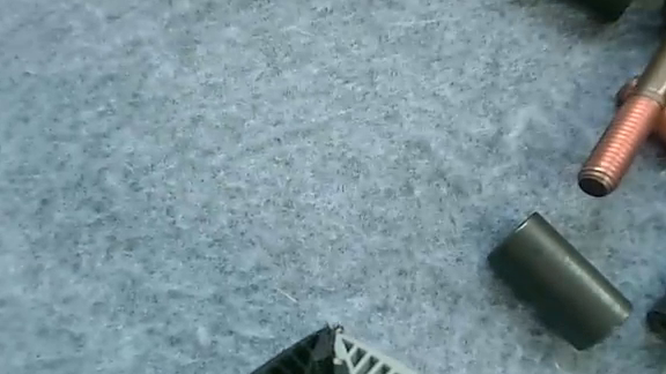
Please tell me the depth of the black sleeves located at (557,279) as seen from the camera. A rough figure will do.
13 cm
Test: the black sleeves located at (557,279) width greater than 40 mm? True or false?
False
